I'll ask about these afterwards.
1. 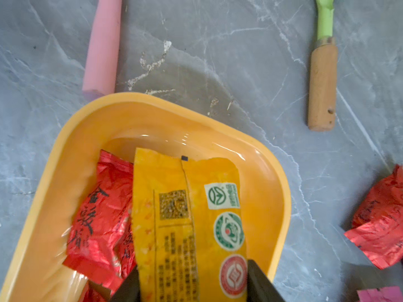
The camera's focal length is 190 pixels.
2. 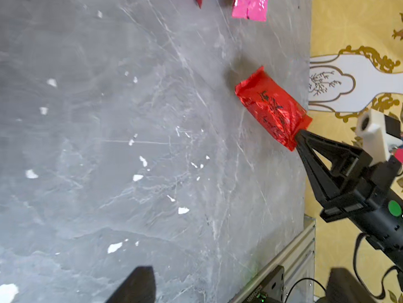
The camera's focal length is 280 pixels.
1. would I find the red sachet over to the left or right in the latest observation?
right
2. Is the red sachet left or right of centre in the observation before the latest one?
right
